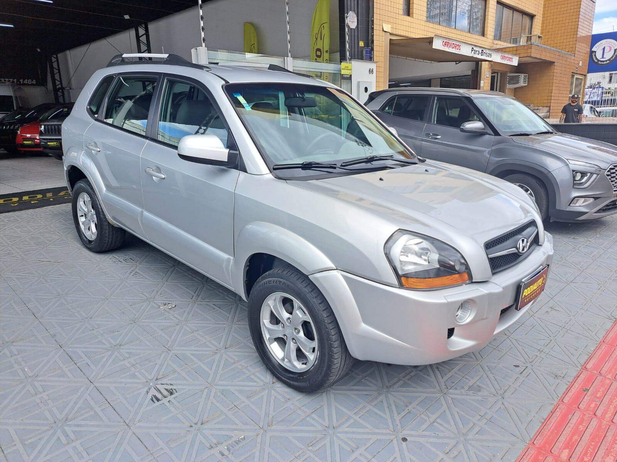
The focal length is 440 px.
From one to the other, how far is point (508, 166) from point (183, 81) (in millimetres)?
4114

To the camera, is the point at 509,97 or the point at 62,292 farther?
the point at 509,97

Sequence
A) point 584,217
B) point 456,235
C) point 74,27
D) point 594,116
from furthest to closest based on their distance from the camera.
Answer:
point 594,116, point 74,27, point 584,217, point 456,235

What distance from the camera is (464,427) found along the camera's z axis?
225 centimetres

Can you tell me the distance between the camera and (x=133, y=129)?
3506mm

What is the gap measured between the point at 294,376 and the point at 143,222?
5.93 ft

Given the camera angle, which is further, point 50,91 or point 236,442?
point 50,91

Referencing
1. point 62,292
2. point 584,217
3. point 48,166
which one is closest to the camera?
point 62,292

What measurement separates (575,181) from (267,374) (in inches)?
170

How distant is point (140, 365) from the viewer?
8.83ft

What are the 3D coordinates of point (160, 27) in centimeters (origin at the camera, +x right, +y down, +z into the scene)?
(-632, -867, 1861)

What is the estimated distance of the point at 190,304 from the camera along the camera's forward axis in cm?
345

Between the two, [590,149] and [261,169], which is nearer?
[261,169]

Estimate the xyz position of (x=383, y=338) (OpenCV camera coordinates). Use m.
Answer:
(0.36, 0.51, 2.06)

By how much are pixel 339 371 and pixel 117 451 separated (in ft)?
3.69

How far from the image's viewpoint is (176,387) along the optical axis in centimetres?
250

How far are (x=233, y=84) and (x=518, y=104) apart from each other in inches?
203

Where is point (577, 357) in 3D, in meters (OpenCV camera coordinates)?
(1.75, 0.83, 2.84)

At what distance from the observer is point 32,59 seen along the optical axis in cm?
2302

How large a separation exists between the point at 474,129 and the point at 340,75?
6313 millimetres

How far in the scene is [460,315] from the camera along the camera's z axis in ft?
6.73

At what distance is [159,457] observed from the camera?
2.03 m

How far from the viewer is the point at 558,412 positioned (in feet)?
7.71
